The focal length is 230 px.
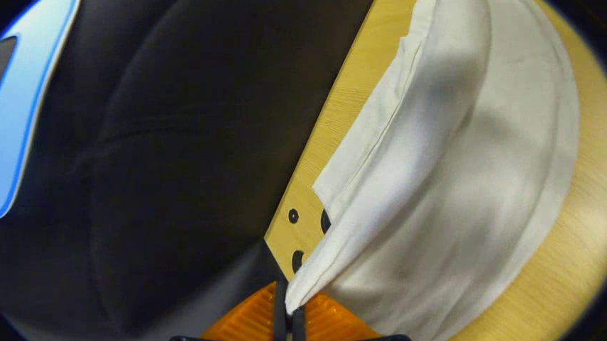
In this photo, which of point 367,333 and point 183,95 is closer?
point 367,333

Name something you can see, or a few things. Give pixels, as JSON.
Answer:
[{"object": "pale yellow wooden table", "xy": [575, 256]}, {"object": "plain off-white cloth trousers", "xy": [461, 157]}]

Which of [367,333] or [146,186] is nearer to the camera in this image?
[367,333]

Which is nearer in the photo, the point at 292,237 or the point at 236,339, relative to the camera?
the point at 236,339

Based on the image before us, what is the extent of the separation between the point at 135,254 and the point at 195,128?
0.20 m

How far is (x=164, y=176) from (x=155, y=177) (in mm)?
10

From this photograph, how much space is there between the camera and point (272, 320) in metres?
0.08

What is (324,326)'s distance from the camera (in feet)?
0.25

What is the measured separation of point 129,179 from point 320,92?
282mm

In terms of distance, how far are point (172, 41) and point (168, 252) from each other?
29.3 centimetres

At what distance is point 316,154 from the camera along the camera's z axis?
0.34 meters

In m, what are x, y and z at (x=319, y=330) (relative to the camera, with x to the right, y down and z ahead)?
(0.008, 0.076, 0.074)

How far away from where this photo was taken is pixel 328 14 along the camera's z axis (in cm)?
24.5

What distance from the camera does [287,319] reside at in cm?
8.5

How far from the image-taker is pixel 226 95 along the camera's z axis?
22.4 cm

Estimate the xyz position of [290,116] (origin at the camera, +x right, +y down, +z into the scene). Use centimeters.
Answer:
(-1.7, -8.4, 30.3)

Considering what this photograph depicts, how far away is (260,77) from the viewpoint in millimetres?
241

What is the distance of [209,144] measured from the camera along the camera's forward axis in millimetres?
240
